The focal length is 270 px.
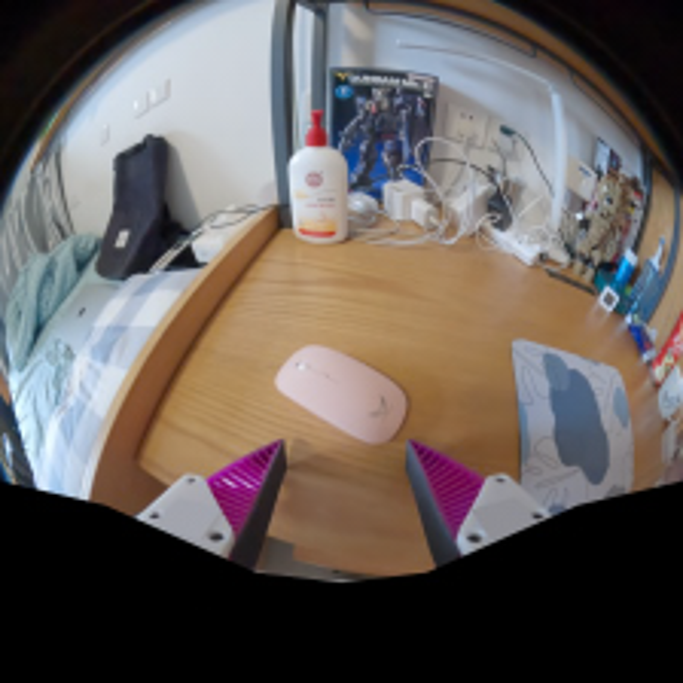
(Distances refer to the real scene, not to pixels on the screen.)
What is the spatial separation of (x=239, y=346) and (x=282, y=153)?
0.292 metres

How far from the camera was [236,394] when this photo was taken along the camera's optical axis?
23.4 cm

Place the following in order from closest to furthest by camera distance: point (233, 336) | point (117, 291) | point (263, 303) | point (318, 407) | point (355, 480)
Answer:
1. point (355, 480)
2. point (318, 407)
3. point (233, 336)
4. point (263, 303)
5. point (117, 291)

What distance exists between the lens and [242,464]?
0.118 m

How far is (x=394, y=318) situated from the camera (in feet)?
0.969

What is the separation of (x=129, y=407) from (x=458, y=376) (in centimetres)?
32.5

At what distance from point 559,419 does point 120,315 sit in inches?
26.49

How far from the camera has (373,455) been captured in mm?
201

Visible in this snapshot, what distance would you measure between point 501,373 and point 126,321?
0.550m

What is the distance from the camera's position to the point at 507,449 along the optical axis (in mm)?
195

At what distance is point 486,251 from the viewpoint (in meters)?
0.401

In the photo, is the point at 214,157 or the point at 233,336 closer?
the point at 233,336

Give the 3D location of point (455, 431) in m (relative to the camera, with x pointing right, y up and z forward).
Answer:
(0.100, -0.080, 0.211)

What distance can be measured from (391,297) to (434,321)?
0.060 metres

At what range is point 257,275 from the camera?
34.7 centimetres

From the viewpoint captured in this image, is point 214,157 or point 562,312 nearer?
point 562,312

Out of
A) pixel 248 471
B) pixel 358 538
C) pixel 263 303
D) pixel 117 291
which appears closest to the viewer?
pixel 248 471

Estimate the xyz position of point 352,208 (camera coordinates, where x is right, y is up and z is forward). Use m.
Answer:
(0.019, 0.254, 0.471)

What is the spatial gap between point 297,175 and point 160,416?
336mm

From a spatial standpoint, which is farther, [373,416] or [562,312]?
[562,312]

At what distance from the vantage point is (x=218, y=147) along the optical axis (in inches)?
20.17

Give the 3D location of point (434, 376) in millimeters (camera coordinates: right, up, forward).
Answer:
(90, -35, 248)

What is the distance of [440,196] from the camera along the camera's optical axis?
1.506 feet
